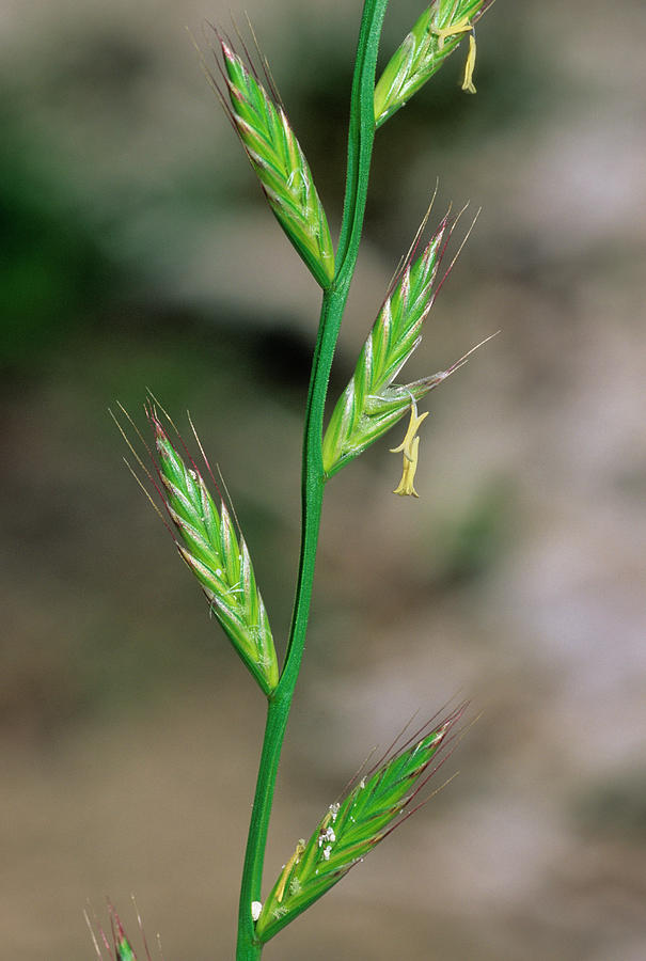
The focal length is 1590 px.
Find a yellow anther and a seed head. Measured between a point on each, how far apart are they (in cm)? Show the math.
Yellow anther: pixel (409, 453), depth ≈ 8.0 cm
Seed head: pixel (279, 163), depth ≈ 7.7 cm
Gap in the image plane ≈ 1.5 cm
Depth gap = 8.0 − 7.7 = 0.3 cm
Distance = √(gap in the image plane² + depth gap²) = √(1.5² + 0.3²) = 1.5 cm
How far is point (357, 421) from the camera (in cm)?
8.1
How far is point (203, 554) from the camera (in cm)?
8.0
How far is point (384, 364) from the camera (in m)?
0.08
